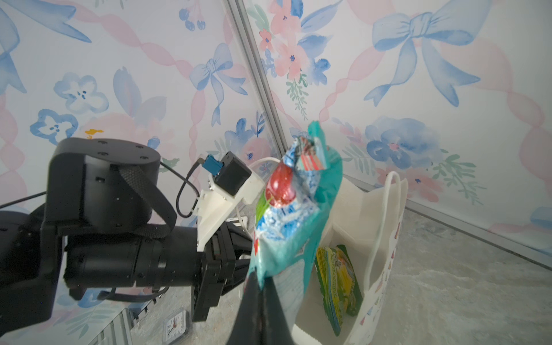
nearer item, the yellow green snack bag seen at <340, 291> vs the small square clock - The yellow green snack bag.
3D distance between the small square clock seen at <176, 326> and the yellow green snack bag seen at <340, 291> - 40.5 cm.
